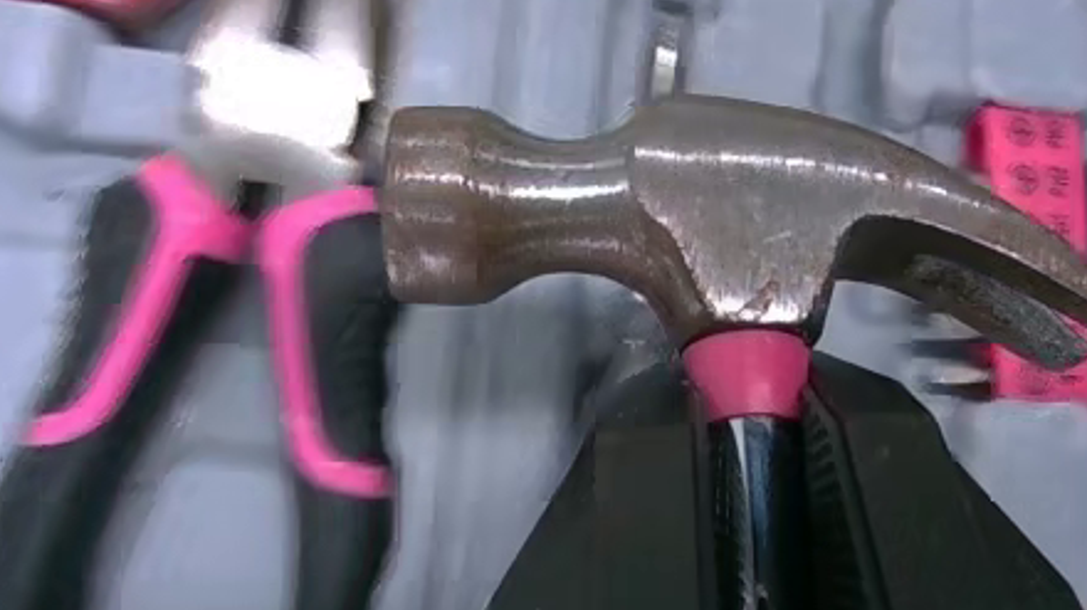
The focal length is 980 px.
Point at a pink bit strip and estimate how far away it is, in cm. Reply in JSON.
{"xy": [198, 228], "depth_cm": 13.7}
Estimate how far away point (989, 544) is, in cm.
6.8
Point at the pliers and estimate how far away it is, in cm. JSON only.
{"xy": [282, 50], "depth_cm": 14.7}
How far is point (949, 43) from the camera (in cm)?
15.2
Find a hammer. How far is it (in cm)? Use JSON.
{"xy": [727, 206], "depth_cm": 9.3}
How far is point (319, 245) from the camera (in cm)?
13.8
